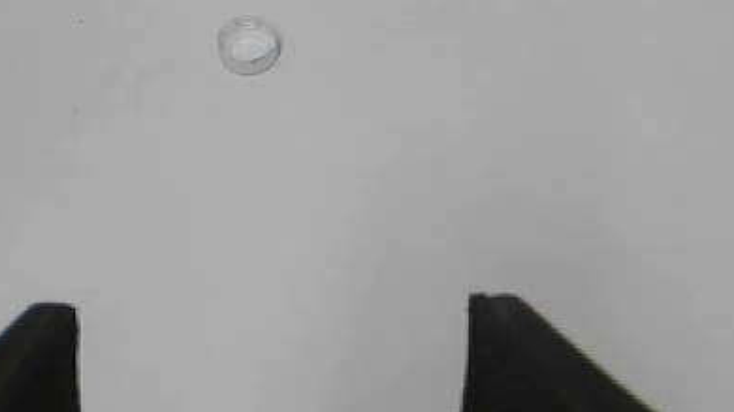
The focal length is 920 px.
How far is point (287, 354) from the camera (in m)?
0.375
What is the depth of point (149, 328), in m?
0.384
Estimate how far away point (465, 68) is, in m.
0.457
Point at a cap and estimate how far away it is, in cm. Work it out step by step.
Location: (247, 44)
Opposite edges: (217, 46), (281, 46)
Apparent size = 281 − 217 = 64 px
True size ≈ 3.3 cm
Depth = focal length × true size / apparent size = 920 × 3.3 / 64 = 47.4 cm
